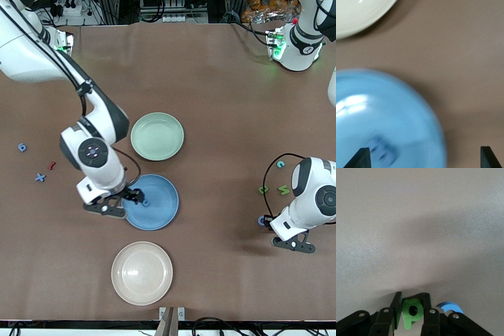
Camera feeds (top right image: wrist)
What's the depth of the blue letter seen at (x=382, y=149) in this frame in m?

0.221 m

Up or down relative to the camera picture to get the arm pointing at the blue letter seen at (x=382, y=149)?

down

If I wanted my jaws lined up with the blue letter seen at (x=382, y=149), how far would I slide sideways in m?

left 0.056 m

